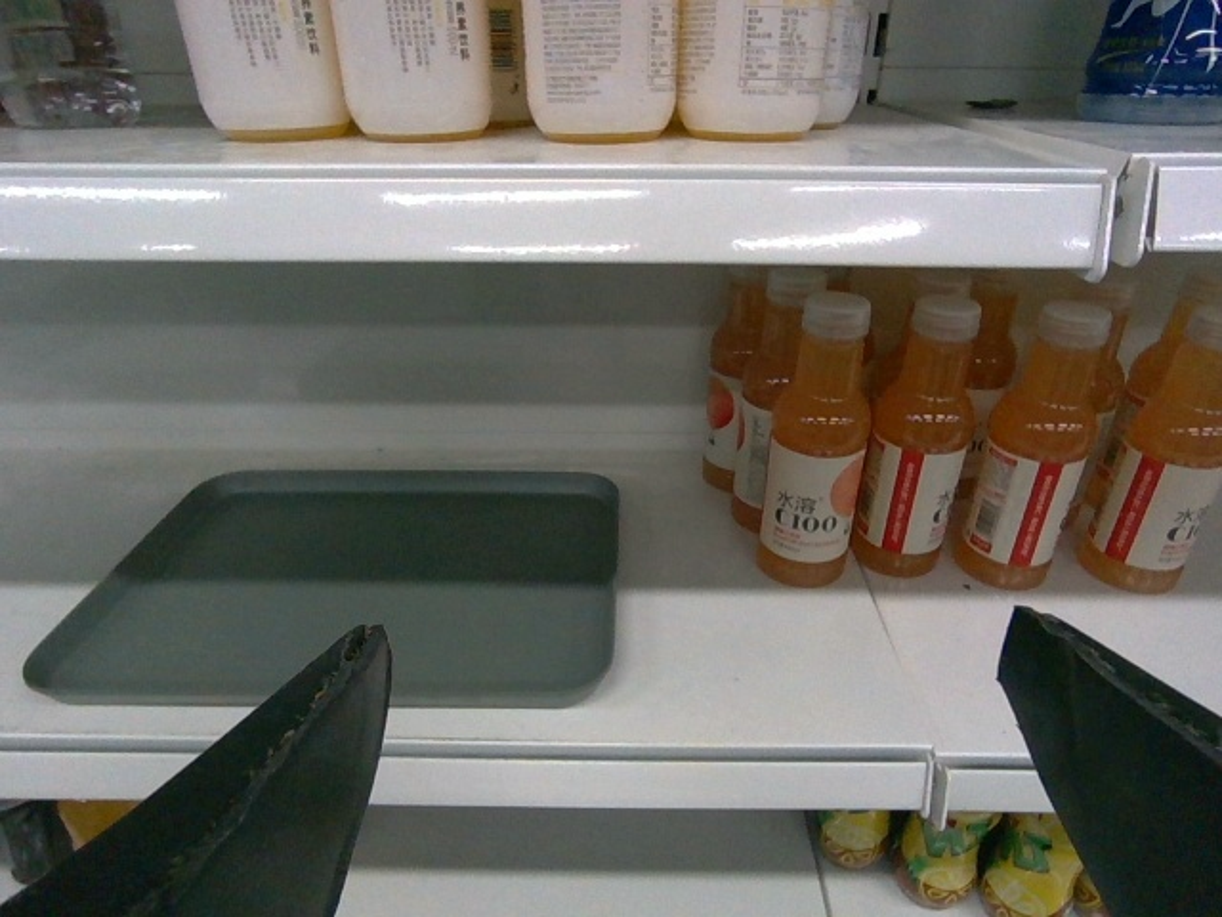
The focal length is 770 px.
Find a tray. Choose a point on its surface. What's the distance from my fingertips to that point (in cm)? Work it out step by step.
Where the fingertips would meet: at (693, 648), depth ≈ 10.1 cm
Tray: at (455, 610), depth ≈ 49.7 cm
Forward = object depth - fingertip depth = 49.7 - 10.1 = 39.6 cm
Right of the fingertips ≈ -11.9 cm
Down from the fingertips ≈ 6.5 cm
Distance = √(forward² + right² + down²) = √(39.6² + (-11.9)² + 6.5²) = 41.9 cm
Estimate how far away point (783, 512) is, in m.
0.512
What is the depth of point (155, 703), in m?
0.430
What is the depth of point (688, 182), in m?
0.269
